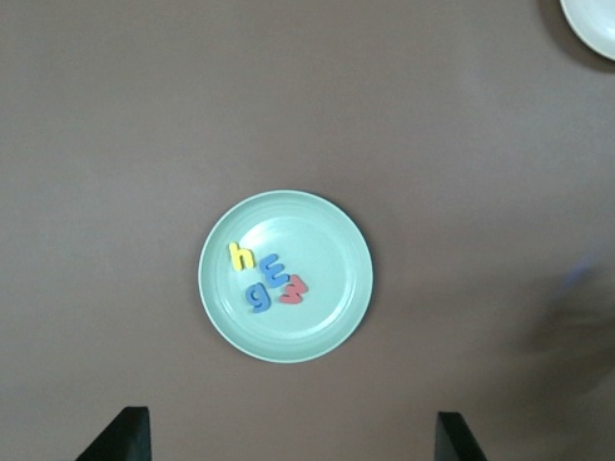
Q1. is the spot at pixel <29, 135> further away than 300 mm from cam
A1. yes

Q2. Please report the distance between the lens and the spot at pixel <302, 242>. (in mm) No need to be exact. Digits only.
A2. 574

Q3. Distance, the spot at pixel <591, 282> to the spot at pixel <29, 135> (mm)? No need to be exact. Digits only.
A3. 697

